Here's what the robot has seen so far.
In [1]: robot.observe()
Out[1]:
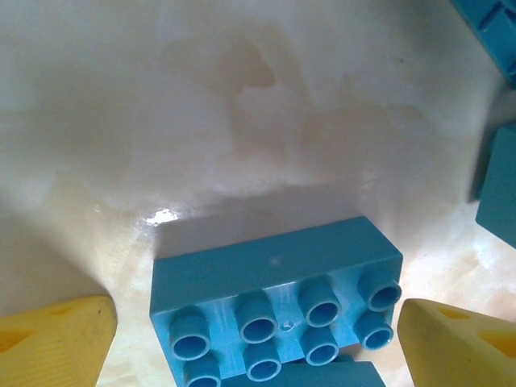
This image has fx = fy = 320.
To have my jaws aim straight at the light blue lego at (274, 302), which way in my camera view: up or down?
To be aimed dead at the light blue lego at (274, 302), I should move in my camera view up.
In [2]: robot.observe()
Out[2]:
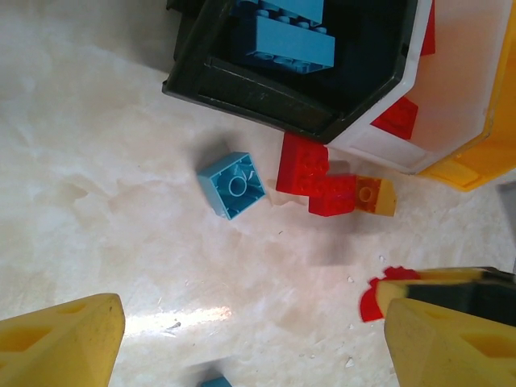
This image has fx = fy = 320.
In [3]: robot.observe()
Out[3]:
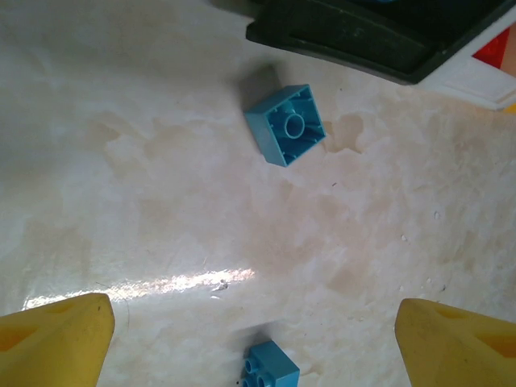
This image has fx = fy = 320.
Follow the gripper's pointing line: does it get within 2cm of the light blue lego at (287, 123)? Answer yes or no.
no
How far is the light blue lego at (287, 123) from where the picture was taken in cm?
The light blue lego at (287, 123) lies at roughly 17.3cm from the camera.
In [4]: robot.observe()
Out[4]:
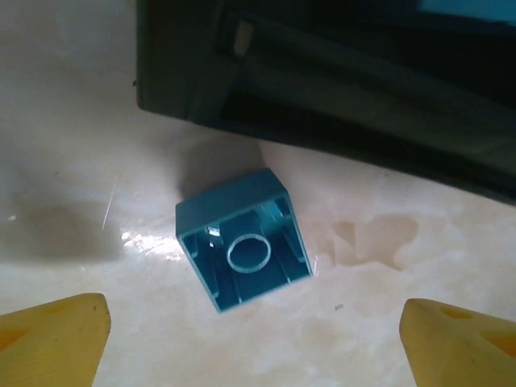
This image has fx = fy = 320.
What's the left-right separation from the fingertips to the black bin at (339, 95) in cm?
I need to move sideways to line up with the black bin at (339, 95), and the move is 1.6cm right.
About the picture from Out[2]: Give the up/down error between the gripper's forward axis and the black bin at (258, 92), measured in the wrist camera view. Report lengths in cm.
In the eye-in-hand camera, the up/down gap between the gripper's aim and the black bin at (258, 92) is 4.6cm up.
